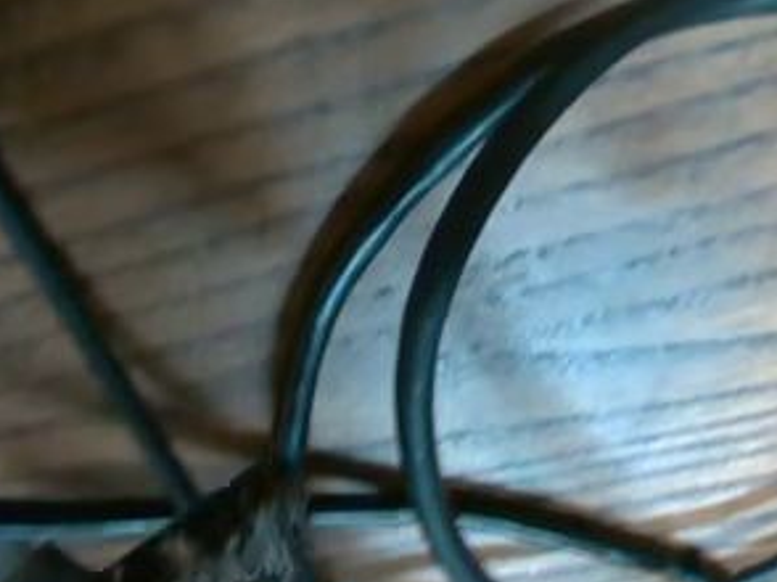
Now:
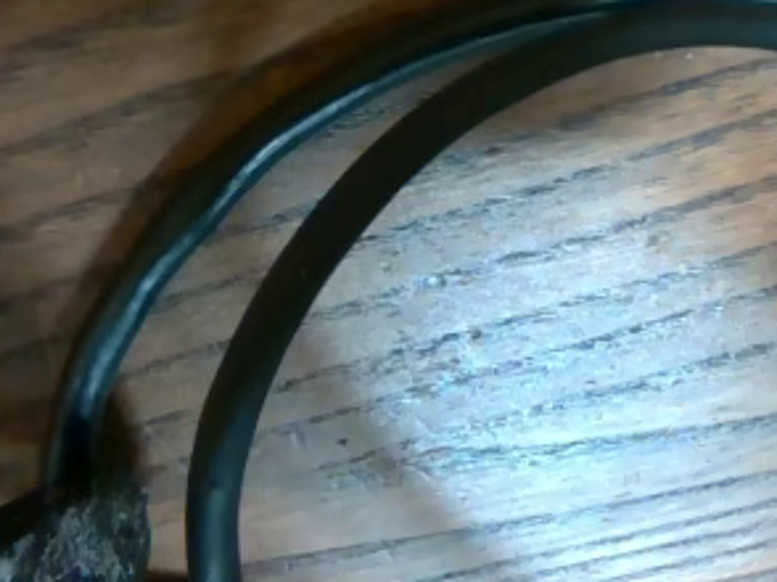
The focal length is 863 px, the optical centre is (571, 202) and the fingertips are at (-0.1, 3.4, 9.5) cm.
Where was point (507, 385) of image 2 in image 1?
[564, 298]
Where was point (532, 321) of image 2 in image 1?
[588, 242]
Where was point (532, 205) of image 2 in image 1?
[595, 143]
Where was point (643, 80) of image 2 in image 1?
[691, 42]
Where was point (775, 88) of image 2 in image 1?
out of view
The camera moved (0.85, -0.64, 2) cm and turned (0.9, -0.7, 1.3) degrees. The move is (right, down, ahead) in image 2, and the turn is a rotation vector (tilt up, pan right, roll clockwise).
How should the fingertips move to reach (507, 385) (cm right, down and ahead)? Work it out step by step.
In image 1: (564, 298)
Lens distortion: small
Without the rotation = (564, 298) rotated by (-0.9, 0.7, -1.3) degrees = (577, 312)
Parallax in y = 312 - 385 = -73 px
Pixels from centre = 312 - 202 = 110 px
Depth = (focal length × move down - pixels from centre × move ahead) / parallax = (863 × (-0.64) - 110 × 2) / (-73) = (-552.32 - 220) / (-73) = -772.32 / (-73) = 10.6 cm
Right of the camera = (x - centre x) × depth / focal length = (507 - 571) × 10.6 / 863 = -0.8 cm
Down from the camera = (y - centre y) × depth / focal length = (385 - 202) × 10.6 / 863 = 2.2 cm
Offset = (right, down, depth) - fingertips = (-0.8, 2.2, 10.6) - (-0.1, 3.4, 9.5) = (-0.7, -1.2, 1.1) cm
Between the fingers? maybe
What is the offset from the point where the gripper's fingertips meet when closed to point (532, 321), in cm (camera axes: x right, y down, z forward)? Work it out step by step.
In image 1: (588, 242)
Lens distortion: small
Without the rotation = (588, 242) rotated by (-0.9, 0.7, -1.3) degrees = (600, 255)
Parallax in x = 600 - 532 = 68 px
Pixels from centre = 600 - 571 = 29 px
Depth = (focal length × move right - pixels from centre × move ahead) / parallax = (863 × 0.85 - 29 × 2) / 68 = (733.55 - 58) / 68 = 675.55 / 68 = 9.9 cm
Right of the camera = (x - centre x) × depth / focal length = (532 - 571) × 9.9 / 863 = -0.4 cm
Down from the camera = (y - centre y) × depth / focal length = (321 - 202) × 9.9 / 863 = 1.4 cm
Offset = (right, down, depth) - fingertips = (-0.4, 1.4, 9.9) - (-0.1, 3.4, 9.5) = (-0.3, -2.0, 0.4) cm
Between the fingers? maybe
